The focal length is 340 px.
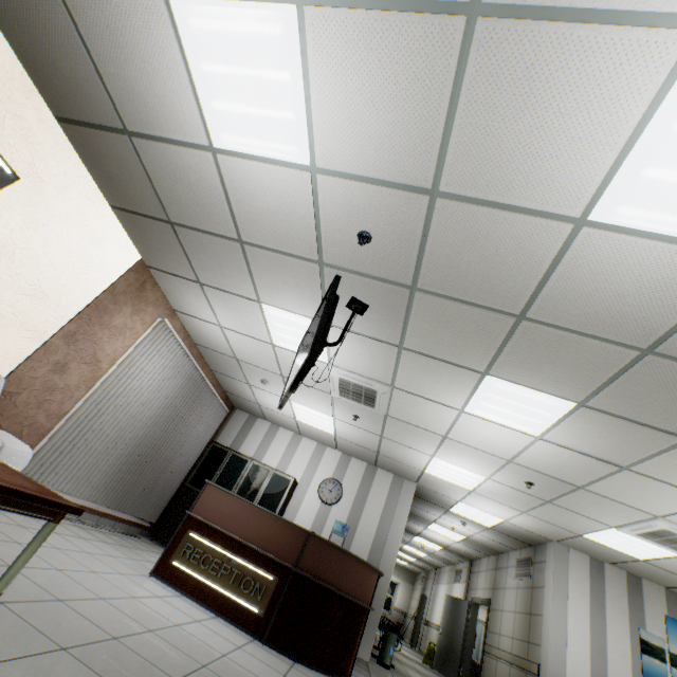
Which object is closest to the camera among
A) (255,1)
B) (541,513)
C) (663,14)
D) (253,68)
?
(663,14)

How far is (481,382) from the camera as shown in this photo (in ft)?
13.3

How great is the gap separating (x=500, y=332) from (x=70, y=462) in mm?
5888

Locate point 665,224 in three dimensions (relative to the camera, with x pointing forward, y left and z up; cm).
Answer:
(210, -203, 71)

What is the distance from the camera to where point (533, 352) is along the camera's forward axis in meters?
3.35

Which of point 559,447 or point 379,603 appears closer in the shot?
point 559,447

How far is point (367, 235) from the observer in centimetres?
307

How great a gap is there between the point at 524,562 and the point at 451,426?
5685mm

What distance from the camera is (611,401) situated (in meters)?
3.43

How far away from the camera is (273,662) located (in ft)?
11.0

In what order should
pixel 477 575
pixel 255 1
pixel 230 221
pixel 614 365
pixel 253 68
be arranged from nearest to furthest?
pixel 255 1 → pixel 253 68 → pixel 614 365 → pixel 230 221 → pixel 477 575

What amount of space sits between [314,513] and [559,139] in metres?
7.78

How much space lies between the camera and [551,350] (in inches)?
127

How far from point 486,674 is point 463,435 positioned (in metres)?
7.50

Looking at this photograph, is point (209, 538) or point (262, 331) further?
point (262, 331)

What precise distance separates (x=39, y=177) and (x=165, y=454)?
5.12 metres

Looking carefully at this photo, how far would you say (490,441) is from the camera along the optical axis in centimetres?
503

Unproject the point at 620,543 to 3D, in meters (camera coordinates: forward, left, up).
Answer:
(5.91, -4.93, -3.58)

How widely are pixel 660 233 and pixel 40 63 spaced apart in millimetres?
5166

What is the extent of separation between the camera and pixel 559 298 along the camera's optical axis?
9.14ft

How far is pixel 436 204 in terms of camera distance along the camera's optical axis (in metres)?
2.59

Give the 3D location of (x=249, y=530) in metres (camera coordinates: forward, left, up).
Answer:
(4.42, 1.17, -2.51)
